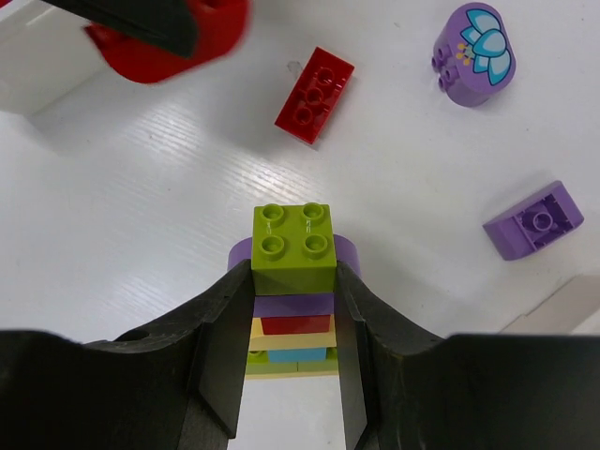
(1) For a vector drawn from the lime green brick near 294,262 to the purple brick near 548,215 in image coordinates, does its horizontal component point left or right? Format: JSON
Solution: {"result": "right"}
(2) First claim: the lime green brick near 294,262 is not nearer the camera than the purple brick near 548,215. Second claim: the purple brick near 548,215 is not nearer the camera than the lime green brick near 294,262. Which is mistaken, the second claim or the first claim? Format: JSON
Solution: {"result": "the first claim"}
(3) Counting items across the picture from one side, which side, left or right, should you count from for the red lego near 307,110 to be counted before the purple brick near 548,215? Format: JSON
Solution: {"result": "left"}
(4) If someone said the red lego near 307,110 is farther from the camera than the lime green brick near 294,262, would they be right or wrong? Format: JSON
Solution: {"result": "right"}
